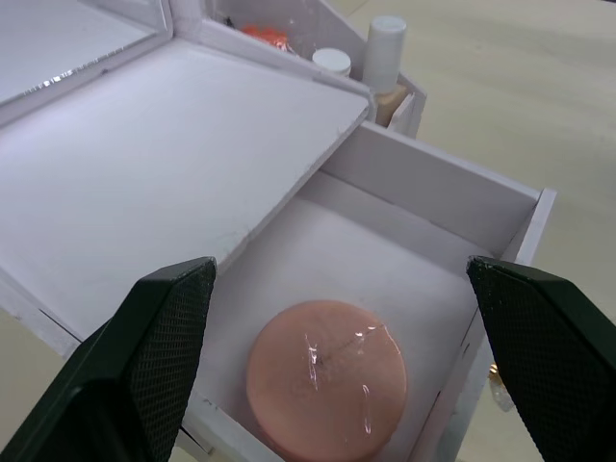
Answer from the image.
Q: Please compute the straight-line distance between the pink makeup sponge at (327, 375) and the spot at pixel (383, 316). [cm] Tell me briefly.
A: About 4.2 cm apart.
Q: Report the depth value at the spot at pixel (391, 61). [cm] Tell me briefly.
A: 24.8 cm from the camera.
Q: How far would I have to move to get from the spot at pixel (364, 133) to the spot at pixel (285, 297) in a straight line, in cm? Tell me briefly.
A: Looks like 8.4 cm.
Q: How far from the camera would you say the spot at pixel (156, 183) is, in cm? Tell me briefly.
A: About 13.6 cm from the camera.
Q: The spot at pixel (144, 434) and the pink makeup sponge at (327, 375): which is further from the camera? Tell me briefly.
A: The pink makeup sponge at (327, 375), by depth.
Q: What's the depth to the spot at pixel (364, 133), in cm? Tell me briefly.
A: Somewhere near 17.8 cm.
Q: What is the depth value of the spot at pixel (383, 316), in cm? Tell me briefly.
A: 15.4 cm from the camera.
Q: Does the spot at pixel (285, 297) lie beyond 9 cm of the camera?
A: Yes.
